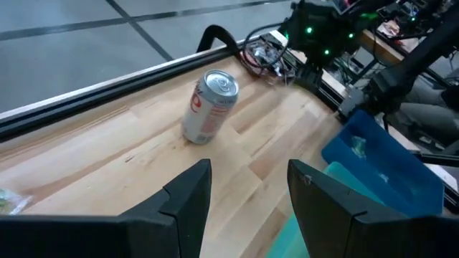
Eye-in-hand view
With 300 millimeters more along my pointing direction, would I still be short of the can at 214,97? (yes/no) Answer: No
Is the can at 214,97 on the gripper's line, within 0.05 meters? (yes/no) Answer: Yes
